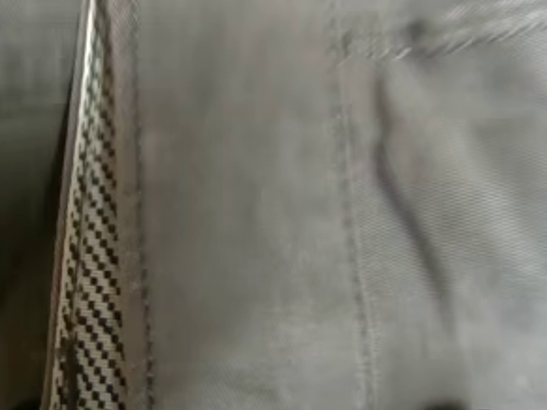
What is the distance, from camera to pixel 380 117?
0.108m

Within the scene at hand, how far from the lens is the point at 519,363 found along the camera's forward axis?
0.107 m

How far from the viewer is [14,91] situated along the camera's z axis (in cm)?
9.9

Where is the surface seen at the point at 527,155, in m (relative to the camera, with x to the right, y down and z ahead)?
(0.047, -0.009, 0.113)

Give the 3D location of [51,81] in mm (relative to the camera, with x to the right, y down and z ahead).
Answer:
(-36, -20, 99)

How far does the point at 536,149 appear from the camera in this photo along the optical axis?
0.113 metres

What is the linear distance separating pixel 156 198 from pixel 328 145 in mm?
31

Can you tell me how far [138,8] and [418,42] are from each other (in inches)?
1.96

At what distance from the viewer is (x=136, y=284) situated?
0.304 feet

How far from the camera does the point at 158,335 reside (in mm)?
92

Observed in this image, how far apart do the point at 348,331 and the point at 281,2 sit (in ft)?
0.187

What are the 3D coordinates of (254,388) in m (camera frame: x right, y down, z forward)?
(-0.003, 0.028, 0.094)

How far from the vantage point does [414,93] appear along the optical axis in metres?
0.110

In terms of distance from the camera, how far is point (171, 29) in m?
0.099

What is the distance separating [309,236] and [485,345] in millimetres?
37

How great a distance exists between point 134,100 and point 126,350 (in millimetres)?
39

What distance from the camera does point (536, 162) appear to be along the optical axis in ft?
0.371

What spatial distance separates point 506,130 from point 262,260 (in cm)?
5.2
